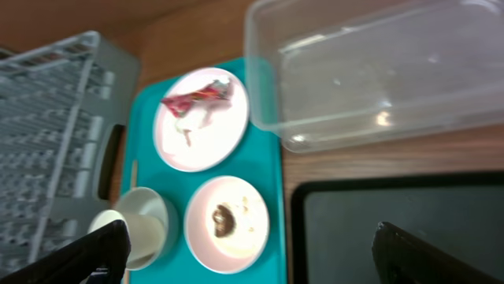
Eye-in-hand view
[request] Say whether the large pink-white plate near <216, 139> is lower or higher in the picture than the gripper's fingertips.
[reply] Higher
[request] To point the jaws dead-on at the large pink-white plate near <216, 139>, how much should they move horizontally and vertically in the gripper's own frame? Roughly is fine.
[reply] Left 6cm, down 10cm
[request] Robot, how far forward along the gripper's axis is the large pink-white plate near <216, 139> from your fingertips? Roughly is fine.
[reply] Around 31cm
